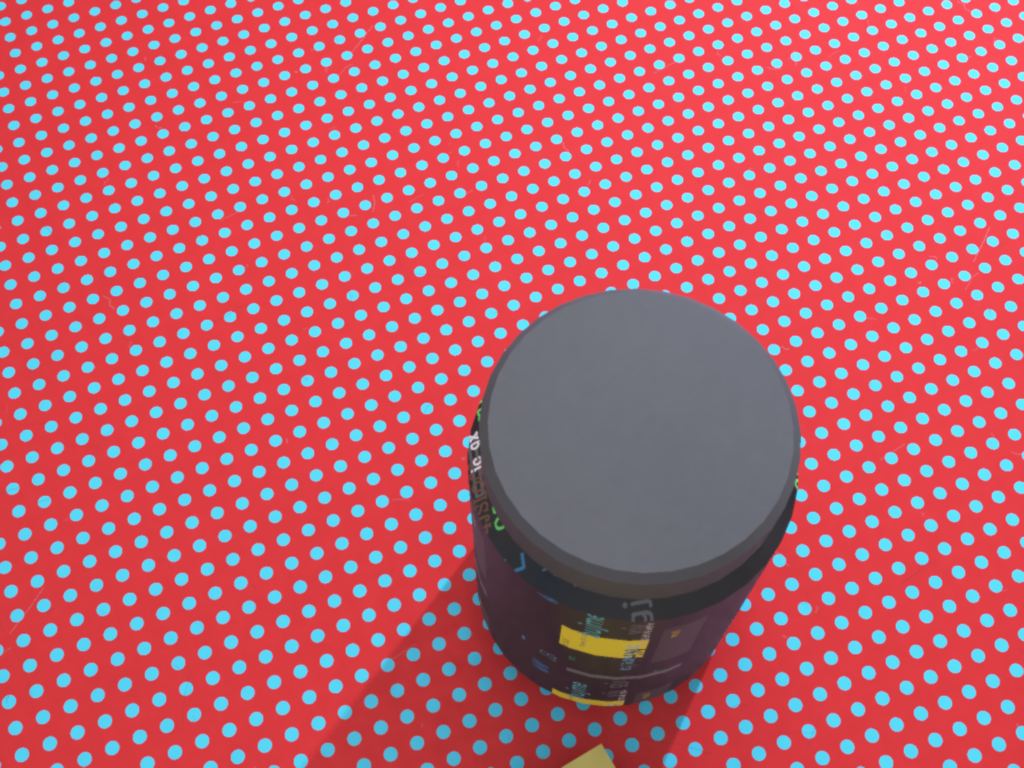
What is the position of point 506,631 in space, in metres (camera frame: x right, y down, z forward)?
(-0.001, 0.067, 0.341)

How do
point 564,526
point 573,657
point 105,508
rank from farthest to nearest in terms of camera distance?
point 105,508 > point 573,657 > point 564,526

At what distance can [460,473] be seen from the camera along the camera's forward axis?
0.40 meters

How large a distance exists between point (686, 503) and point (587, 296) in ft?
0.18

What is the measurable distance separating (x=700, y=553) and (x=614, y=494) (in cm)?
2.2

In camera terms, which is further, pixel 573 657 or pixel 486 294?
pixel 486 294

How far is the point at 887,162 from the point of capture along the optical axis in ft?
1.48

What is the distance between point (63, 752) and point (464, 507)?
0.448ft

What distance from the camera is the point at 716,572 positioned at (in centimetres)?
26.8

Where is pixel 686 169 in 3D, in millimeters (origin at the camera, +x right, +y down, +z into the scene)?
(62, -77, 451)

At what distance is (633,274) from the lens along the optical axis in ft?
1.42

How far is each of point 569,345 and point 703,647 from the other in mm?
96

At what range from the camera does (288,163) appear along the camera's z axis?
45.2 cm

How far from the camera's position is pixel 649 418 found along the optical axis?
278mm

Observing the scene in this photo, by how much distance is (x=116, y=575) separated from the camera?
38.6cm

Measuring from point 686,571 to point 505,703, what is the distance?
12.5 centimetres

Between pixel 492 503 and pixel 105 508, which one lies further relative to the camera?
pixel 105 508

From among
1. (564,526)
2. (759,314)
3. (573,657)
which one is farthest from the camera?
(759,314)

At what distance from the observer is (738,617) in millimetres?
381

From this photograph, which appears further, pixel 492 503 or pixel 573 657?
pixel 573 657

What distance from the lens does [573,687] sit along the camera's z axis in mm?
349

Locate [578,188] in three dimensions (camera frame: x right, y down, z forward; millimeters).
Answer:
(24, -69, 447)

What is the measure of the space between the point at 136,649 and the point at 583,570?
0.17m
